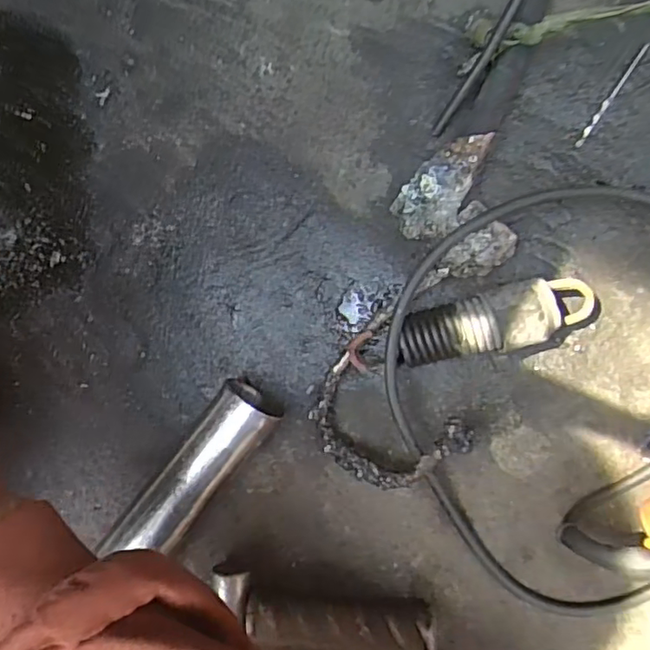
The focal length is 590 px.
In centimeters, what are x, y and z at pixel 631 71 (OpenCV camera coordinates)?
(15.5, -12.8, 30.2)

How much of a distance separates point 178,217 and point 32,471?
16.9cm

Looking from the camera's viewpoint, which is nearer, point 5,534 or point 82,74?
point 5,534

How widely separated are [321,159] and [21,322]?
196 mm

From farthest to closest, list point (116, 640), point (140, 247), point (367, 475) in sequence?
1. point (140, 247)
2. point (367, 475)
3. point (116, 640)

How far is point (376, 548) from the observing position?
0.318 metres

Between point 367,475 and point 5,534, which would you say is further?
point 367,475

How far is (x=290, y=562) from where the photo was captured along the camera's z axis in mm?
321

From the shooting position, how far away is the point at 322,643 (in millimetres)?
296

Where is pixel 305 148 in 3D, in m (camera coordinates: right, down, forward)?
(-0.011, -0.097, 0.322)

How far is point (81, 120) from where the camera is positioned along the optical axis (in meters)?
0.330

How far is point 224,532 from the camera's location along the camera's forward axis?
326 millimetres

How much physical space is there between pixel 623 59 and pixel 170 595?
1.068 ft

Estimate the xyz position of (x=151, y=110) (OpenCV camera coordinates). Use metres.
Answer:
(-0.098, -0.121, 0.328)

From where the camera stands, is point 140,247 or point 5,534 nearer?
point 5,534

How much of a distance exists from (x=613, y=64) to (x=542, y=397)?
174mm

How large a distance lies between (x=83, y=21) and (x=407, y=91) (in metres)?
0.189

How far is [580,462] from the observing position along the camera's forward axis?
0.307 meters

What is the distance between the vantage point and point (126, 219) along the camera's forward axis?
12.99 inches

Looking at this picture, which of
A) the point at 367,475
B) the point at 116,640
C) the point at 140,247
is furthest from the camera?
the point at 140,247

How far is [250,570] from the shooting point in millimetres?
323

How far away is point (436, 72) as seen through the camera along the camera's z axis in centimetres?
31.2

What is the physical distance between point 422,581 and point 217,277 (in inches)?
7.75
